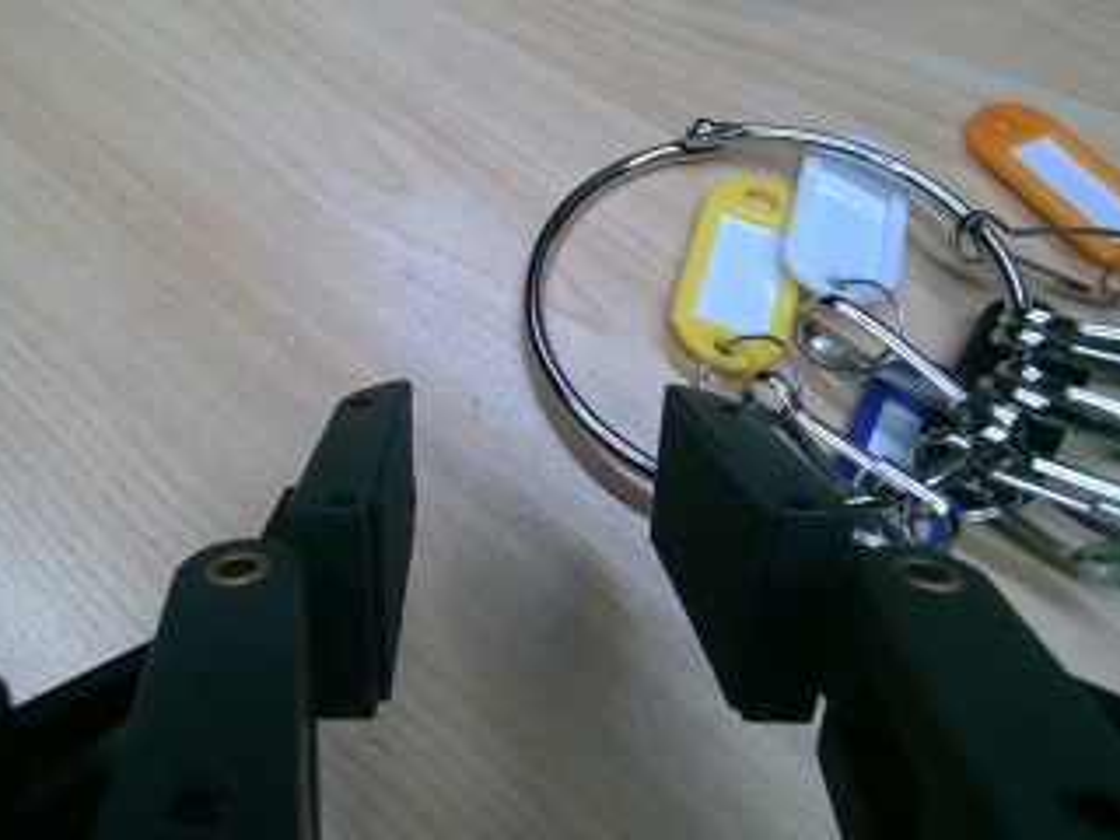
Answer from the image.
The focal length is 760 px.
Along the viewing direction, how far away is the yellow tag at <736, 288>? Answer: Looks like 5.6 inches.
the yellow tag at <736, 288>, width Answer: Approximately 0.8 inches.
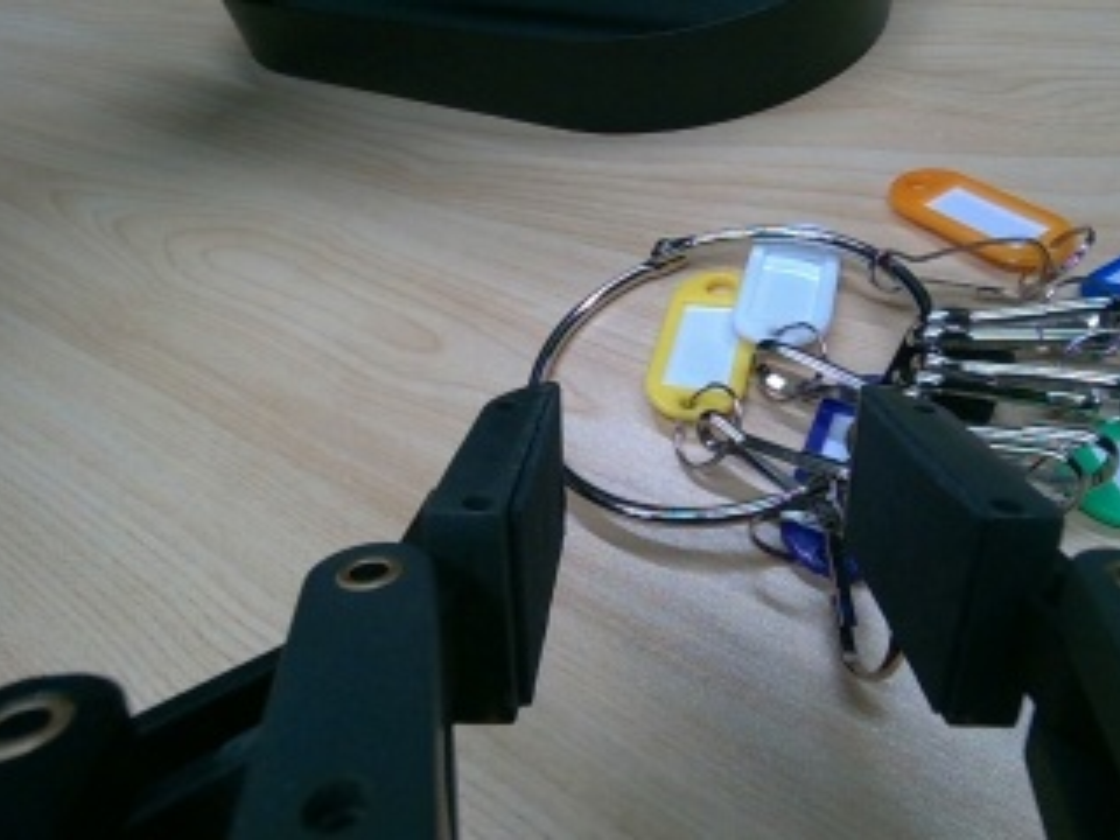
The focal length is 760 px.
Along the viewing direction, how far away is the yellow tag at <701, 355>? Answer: Looks like 6.6 inches.
